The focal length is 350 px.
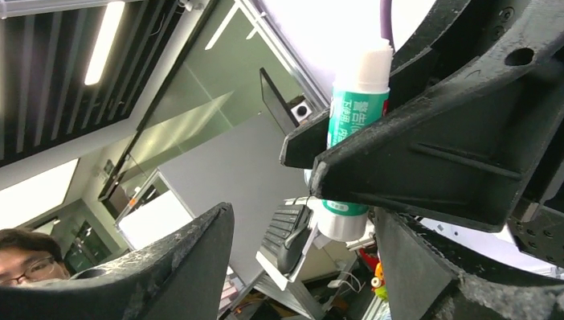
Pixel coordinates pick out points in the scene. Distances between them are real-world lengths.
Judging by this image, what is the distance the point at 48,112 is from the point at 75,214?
6.910ft

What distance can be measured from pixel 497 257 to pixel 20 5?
96.6 cm

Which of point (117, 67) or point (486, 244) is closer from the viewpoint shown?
point (486, 244)

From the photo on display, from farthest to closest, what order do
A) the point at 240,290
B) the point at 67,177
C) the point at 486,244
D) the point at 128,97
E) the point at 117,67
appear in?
the point at 67,177 > the point at 128,97 > the point at 117,67 > the point at 240,290 > the point at 486,244

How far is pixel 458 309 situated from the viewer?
0.06 m

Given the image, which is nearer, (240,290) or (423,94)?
(423,94)

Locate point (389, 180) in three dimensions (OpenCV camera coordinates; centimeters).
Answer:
(3.8, 0.7, 12.0)

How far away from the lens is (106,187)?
4.94m

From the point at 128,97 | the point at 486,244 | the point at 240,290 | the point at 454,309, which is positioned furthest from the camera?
the point at 128,97

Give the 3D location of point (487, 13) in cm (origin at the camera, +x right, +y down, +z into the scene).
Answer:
(9.0, -6.4, 14.6)

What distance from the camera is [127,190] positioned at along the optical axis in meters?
5.09

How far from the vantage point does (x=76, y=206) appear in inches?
192.84

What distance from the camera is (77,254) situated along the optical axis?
472.0 cm

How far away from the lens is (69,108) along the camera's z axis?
133.47 inches

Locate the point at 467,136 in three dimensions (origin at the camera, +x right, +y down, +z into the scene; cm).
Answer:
(7.0, -0.9, 12.5)

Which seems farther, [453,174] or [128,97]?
[128,97]

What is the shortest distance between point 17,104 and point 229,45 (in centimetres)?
175.9

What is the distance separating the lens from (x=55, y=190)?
432.9 cm

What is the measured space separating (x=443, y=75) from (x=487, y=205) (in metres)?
0.06

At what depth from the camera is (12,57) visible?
247.2cm

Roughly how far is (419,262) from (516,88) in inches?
3.29

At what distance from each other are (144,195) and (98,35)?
126.1 cm

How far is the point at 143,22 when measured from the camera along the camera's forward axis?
9.418ft
